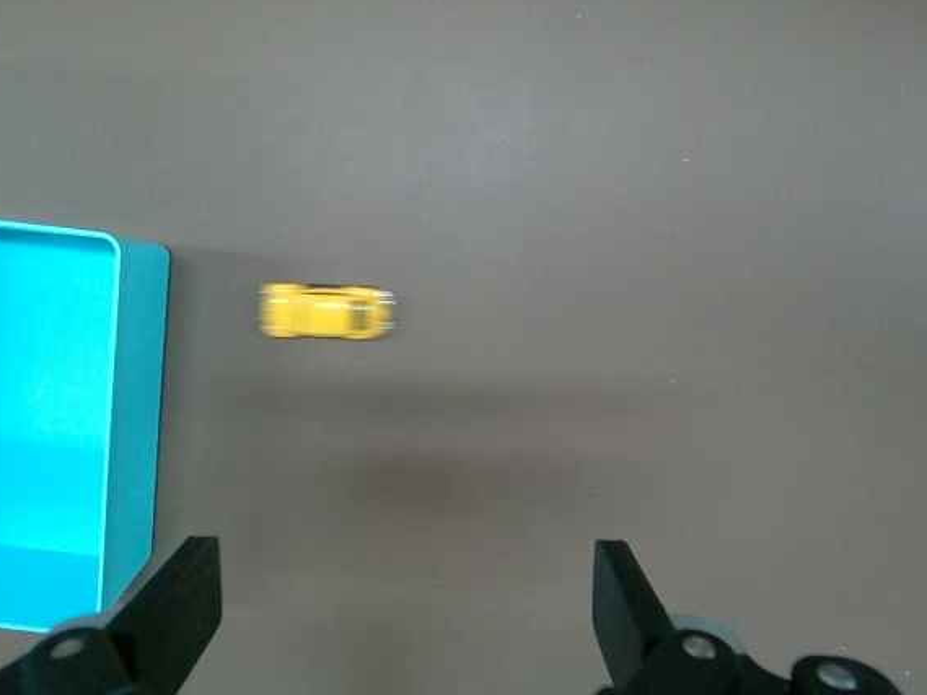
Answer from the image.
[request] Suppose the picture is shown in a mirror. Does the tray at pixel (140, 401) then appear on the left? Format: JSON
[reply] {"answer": "no"}
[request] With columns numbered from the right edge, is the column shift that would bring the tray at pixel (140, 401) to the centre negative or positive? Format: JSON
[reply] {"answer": "negative"}
